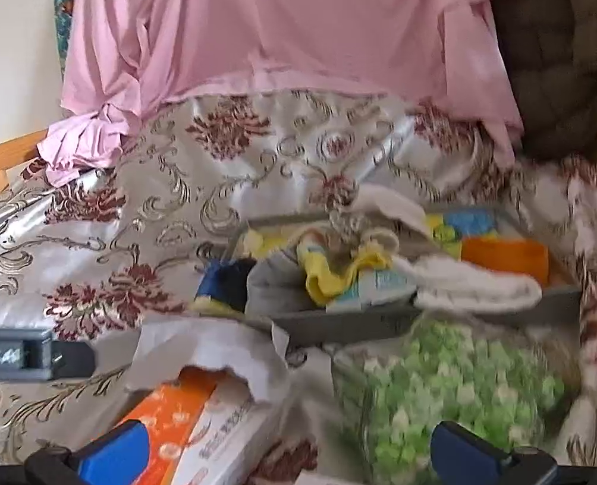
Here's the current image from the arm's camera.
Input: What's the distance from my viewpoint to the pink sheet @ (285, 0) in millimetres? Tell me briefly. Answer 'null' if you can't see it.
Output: That's 969 millimetres.
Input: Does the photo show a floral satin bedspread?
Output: yes
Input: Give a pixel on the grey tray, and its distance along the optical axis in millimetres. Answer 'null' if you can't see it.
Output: (561, 301), 336 millimetres
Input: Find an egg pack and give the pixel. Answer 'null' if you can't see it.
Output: null
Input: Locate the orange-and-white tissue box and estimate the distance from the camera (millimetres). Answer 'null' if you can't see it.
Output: (201, 440), 232 millimetres
